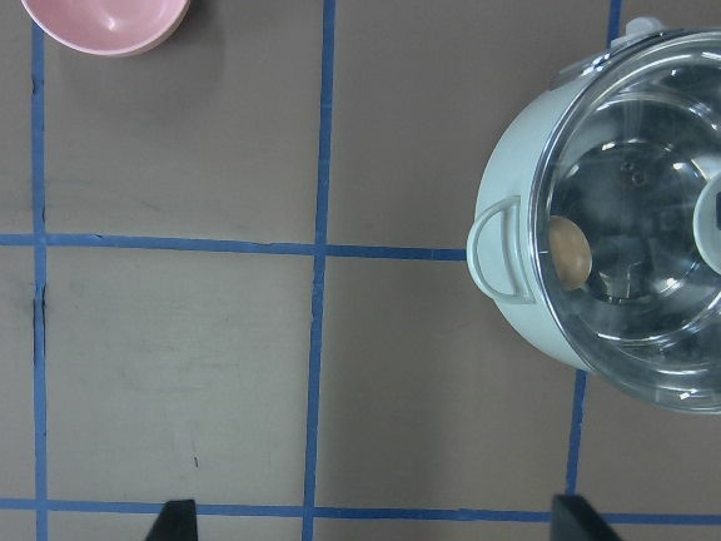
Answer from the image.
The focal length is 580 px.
does the pot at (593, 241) fall within 6 inches of gripper tips
Yes or no?
Answer:
No
